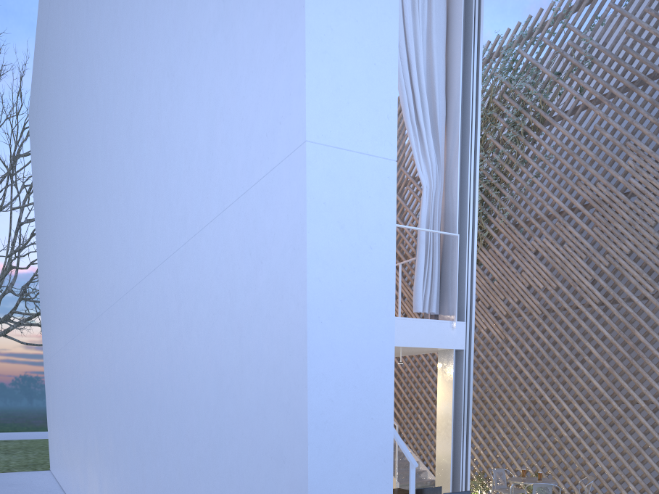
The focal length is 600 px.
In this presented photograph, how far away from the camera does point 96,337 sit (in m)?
3.46

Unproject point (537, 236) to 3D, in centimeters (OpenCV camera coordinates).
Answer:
(178, -7, 551)

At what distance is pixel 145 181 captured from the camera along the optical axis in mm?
2336

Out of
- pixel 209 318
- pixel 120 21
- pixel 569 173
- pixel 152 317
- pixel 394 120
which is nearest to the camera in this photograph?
pixel 394 120

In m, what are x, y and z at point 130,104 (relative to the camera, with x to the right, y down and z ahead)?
(-0.74, -0.50, 2.58)

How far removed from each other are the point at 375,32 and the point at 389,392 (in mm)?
644

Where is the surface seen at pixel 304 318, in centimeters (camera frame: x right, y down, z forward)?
(-5, 12, 111)

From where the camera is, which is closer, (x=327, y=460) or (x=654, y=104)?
(x=327, y=460)

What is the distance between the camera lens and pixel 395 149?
127 cm

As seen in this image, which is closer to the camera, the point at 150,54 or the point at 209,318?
the point at 209,318

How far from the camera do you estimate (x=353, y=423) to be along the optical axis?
1.10 m

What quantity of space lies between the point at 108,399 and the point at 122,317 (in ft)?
2.06

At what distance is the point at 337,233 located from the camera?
1.17 meters

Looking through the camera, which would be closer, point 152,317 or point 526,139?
point 152,317

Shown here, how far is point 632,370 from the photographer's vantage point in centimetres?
580

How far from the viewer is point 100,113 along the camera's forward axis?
3244 millimetres

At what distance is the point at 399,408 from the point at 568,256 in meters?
2.39

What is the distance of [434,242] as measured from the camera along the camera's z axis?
3.84 meters

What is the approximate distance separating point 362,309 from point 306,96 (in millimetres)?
367

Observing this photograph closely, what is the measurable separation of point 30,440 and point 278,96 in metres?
13.9

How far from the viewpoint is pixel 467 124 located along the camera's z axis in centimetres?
401

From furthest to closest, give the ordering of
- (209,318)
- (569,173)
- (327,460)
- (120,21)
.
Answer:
(569,173)
(120,21)
(209,318)
(327,460)

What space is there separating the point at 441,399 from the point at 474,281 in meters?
0.73
